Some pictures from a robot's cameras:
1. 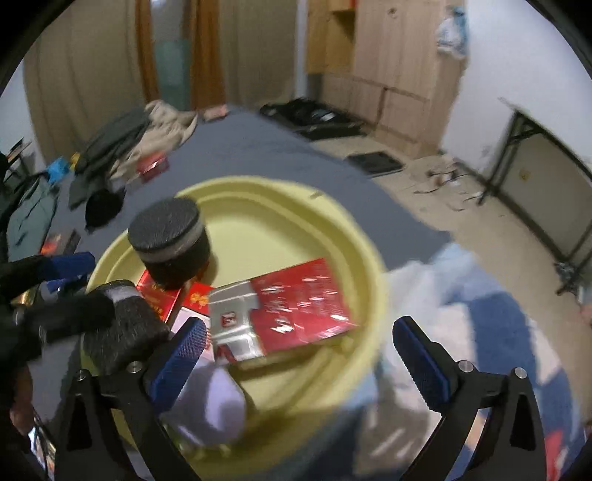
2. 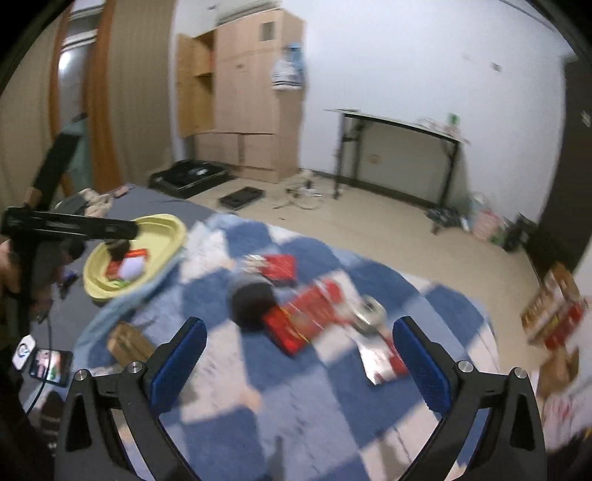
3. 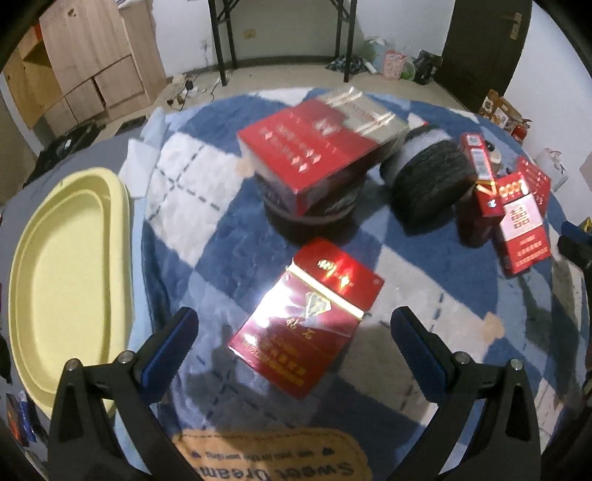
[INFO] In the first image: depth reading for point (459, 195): 109.0 cm
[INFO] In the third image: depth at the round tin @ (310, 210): 11.2 cm
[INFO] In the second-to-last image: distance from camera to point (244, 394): 23.2 cm
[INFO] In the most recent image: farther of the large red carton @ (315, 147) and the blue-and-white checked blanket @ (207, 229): the blue-and-white checked blanket
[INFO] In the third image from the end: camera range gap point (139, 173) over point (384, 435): 17.8 cm
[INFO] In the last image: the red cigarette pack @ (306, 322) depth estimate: 11.5 cm
